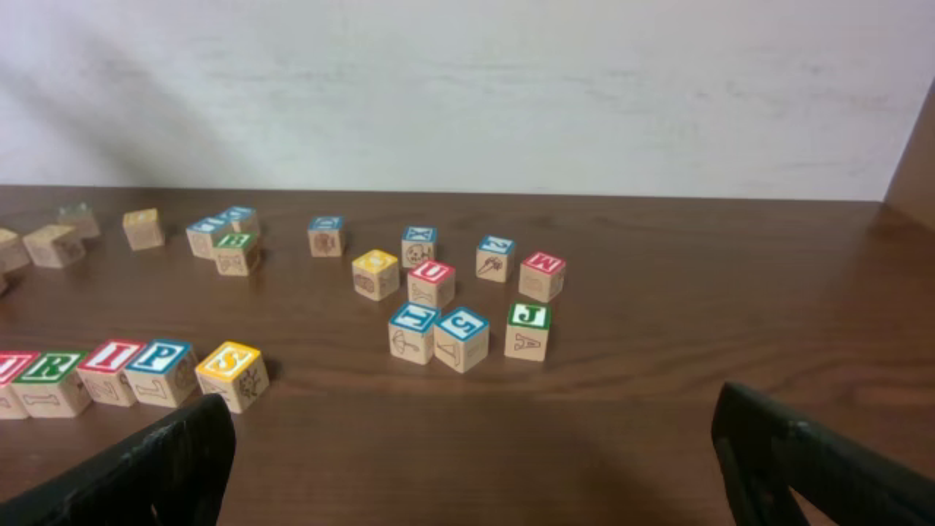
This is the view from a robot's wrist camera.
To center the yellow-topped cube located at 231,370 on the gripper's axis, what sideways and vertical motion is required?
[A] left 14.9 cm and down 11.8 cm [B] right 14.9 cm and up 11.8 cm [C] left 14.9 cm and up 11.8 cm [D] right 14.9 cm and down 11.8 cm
A
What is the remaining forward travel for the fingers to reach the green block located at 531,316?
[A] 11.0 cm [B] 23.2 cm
B
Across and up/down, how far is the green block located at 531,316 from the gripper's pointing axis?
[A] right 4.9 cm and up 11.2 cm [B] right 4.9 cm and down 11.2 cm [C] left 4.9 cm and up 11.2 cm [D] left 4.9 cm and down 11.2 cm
B
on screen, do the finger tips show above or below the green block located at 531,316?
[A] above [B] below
B
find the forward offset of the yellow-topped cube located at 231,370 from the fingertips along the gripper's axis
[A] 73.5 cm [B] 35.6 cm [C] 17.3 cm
C
